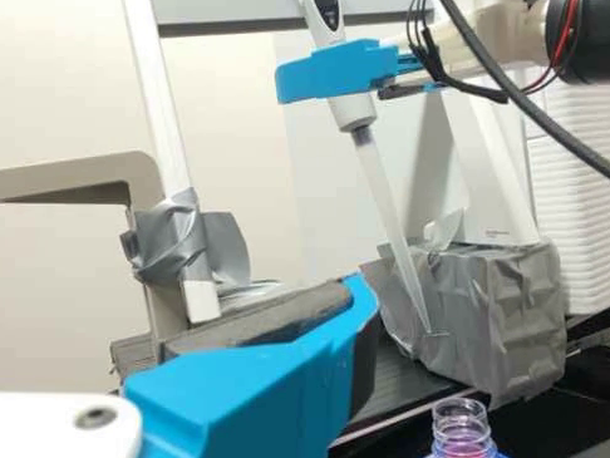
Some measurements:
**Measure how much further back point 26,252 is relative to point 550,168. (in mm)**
578

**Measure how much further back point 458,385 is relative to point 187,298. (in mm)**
121

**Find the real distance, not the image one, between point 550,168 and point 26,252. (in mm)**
961

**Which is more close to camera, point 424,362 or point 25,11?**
point 424,362

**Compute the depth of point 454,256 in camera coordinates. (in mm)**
474

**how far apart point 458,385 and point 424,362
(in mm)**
48

